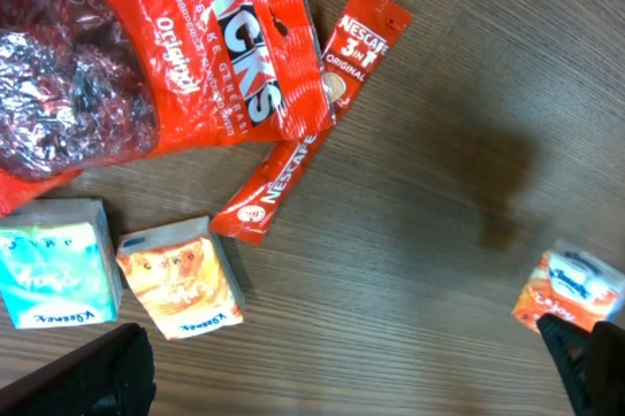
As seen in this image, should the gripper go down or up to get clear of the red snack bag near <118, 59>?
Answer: down
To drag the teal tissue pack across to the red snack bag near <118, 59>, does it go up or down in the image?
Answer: up
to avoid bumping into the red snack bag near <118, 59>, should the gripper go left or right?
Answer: right
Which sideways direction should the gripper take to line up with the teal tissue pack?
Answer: left
